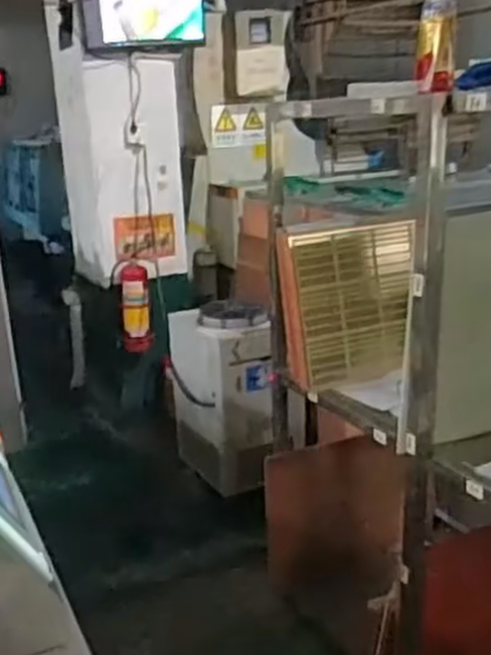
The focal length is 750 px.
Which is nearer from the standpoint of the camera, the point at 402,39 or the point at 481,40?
the point at 481,40

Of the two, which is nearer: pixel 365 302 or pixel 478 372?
pixel 478 372

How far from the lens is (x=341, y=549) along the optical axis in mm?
2393

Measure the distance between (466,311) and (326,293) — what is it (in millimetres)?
373

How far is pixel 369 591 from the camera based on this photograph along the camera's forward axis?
2344mm

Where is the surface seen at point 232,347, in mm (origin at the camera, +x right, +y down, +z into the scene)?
(-52, 79, 2834)

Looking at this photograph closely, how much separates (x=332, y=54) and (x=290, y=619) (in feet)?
5.68

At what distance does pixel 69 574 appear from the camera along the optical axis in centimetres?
252.2

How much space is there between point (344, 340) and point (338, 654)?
1.07 metres

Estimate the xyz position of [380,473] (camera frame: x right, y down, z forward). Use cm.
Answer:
(42.1, 46.1, 233.8)

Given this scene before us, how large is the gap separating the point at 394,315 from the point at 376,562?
2.695ft

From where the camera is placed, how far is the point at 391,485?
232.8cm

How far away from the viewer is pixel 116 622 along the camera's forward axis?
2.52 meters

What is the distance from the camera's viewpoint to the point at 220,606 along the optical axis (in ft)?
8.28

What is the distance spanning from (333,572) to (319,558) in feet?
0.20

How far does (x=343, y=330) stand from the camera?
6.762 ft

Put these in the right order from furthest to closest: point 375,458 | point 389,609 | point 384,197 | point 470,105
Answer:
point 384,197 > point 375,458 > point 389,609 > point 470,105

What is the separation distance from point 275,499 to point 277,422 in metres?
0.29

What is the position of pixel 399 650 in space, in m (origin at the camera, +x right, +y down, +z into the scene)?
(0.386, 0.813, 1.843)

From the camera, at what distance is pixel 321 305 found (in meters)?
2.04

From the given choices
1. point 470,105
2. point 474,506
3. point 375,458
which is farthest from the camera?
point 474,506

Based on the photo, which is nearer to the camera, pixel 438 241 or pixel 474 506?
pixel 438 241

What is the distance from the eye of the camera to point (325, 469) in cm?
236.4
